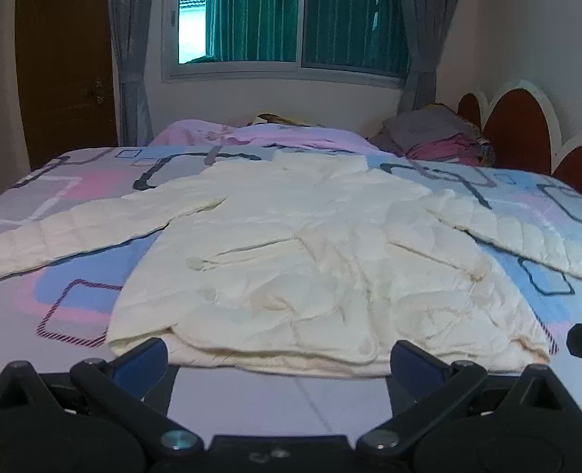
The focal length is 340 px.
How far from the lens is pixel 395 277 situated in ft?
1.384

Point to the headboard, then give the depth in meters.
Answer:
[519,132], 1.480 meters

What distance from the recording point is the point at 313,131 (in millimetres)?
1188

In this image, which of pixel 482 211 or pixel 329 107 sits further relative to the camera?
pixel 329 107

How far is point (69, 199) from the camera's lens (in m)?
0.615

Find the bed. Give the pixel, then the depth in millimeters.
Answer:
[72, 297], 375 millimeters

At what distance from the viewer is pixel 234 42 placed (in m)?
1.975

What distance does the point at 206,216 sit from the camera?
54.2cm

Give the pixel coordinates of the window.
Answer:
(285, 12)

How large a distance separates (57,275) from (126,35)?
1.934 meters

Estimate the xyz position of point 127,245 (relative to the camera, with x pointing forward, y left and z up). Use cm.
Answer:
(48.3, 24.7, -1.1)

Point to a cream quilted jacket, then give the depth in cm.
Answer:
[302,251], 46.6 cm

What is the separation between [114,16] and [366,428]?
2.322 metres

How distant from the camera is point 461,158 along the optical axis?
160.6 centimetres

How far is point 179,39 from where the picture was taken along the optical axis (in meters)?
1.925

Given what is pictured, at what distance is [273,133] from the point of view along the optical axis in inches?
45.19

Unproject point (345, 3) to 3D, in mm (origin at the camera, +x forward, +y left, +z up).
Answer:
(1858, -364, 1526)

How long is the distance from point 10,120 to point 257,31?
1954mm

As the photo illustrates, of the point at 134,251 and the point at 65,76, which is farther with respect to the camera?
the point at 65,76

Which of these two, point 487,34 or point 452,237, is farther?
point 487,34

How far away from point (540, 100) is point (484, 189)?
3.399ft
